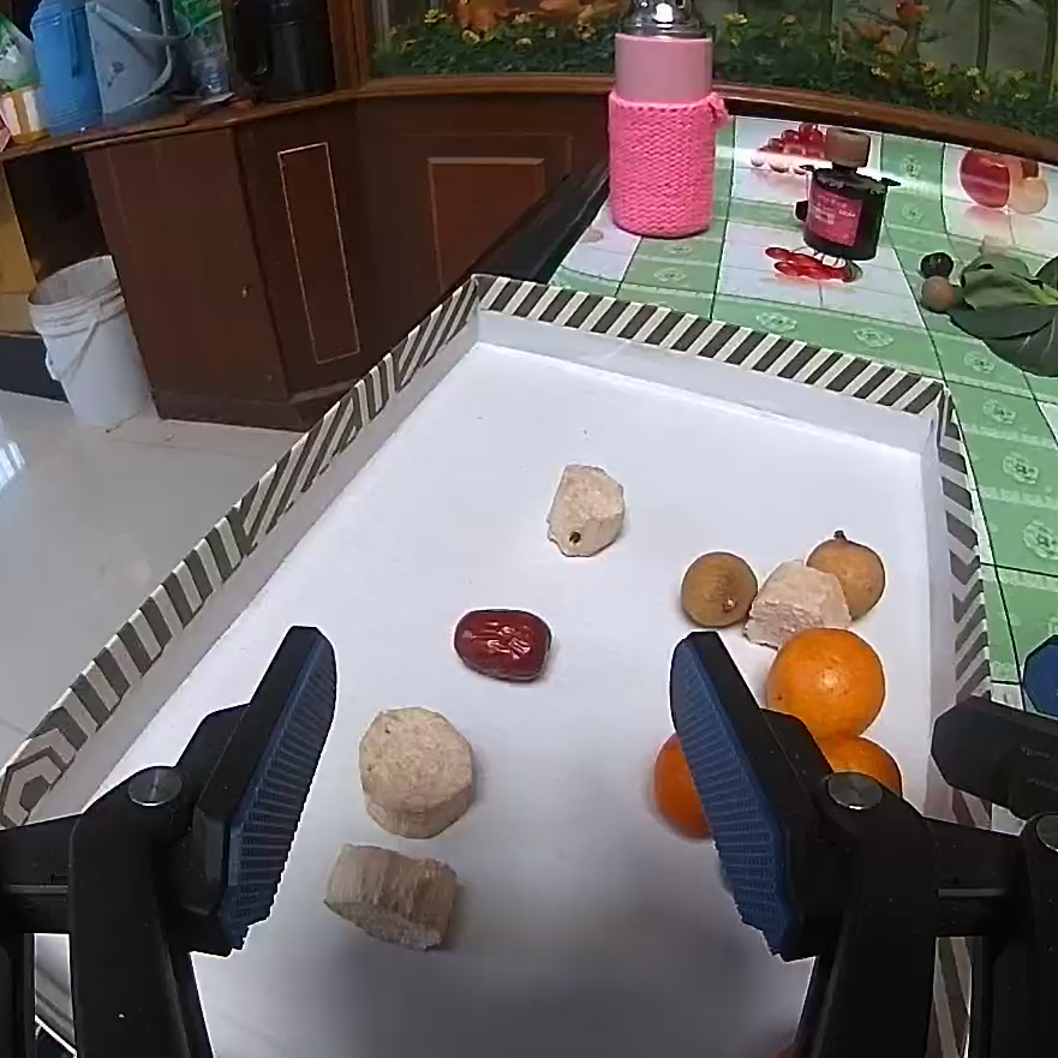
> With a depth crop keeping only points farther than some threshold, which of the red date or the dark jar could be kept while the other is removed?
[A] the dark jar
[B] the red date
[A]
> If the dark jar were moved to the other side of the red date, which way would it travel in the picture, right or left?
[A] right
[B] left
[B]
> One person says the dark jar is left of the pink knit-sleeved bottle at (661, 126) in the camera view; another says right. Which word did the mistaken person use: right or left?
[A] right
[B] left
[B]
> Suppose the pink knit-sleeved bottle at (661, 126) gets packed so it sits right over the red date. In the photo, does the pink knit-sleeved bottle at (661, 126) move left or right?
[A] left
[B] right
[A]
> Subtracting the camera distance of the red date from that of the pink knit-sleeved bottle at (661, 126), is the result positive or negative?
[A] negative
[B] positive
[B]
